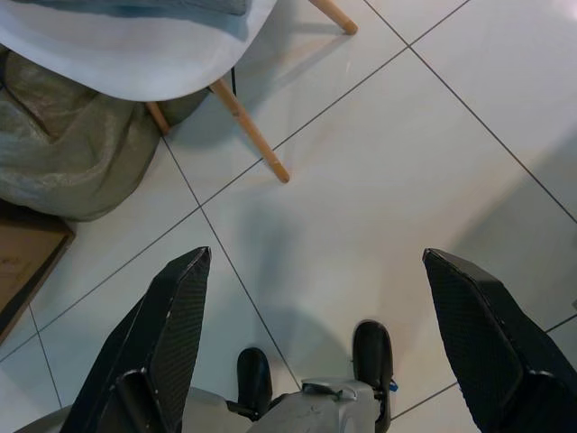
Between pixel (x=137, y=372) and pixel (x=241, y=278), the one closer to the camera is pixel (x=137, y=372).
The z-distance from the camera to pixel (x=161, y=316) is 78 mm.
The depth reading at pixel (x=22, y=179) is 717 mm.
